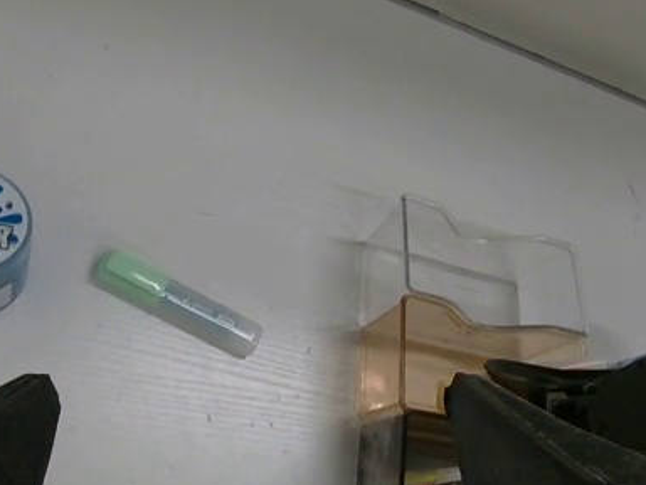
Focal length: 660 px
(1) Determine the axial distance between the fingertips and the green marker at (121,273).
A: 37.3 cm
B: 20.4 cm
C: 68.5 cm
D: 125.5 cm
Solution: B
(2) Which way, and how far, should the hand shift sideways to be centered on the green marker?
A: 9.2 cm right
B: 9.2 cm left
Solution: B
